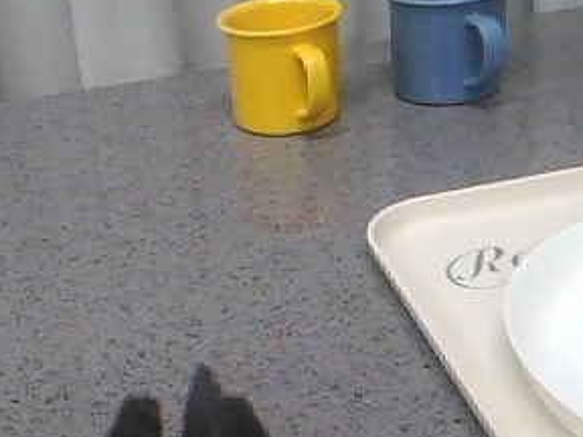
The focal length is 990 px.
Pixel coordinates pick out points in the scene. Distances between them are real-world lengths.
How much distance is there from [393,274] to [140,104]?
0.314 meters

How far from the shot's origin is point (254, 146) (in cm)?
60.4

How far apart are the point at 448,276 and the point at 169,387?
0.453 feet

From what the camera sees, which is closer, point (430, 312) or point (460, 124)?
point (430, 312)

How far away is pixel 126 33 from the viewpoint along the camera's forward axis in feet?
2.348

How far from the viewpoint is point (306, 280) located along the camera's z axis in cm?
45.9

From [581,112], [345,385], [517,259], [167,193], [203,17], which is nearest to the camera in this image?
[345,385]

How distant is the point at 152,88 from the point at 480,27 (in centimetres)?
24.5

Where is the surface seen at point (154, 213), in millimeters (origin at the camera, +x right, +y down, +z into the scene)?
(-74, -3, 534)

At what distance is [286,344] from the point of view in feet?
1.357

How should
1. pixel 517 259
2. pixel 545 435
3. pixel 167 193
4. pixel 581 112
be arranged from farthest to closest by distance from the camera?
pixel 581 112 > pixel 167 193 > pixel 517 259 > pixel 545 435

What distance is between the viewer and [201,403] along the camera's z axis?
0.392 feet

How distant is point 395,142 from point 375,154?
0.019m

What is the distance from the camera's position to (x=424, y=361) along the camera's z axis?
398 mm

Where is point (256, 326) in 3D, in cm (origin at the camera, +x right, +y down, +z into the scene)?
(-1.5, 4.7, 42.8)

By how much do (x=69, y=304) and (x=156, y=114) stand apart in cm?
24.1

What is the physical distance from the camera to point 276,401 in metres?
0.380

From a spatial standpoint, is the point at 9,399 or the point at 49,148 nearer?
the point at 9,399

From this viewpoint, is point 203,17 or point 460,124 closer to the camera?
point 460,124

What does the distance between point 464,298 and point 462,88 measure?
0.223 m

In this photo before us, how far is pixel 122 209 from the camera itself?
54.2 centimetres

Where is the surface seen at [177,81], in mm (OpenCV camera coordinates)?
(-84, -100, 723)

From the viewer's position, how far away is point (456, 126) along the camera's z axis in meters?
0.604
